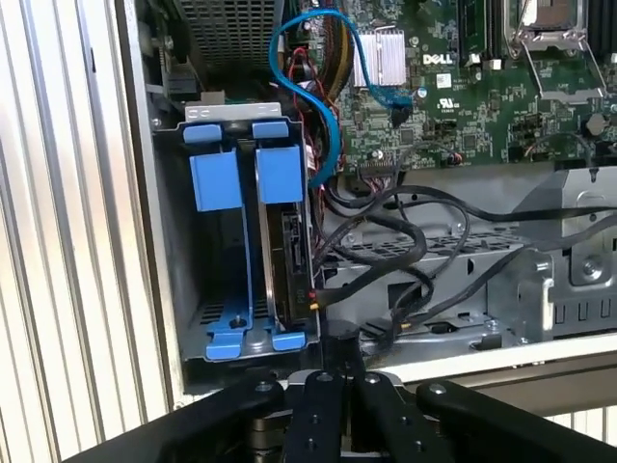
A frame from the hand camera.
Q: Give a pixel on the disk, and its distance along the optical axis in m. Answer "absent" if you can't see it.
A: (294, 254), 0.19m
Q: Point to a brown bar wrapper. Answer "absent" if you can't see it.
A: absent
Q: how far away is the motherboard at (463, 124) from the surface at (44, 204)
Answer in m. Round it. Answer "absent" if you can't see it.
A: 0.36m
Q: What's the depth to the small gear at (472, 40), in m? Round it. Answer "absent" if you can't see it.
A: absent
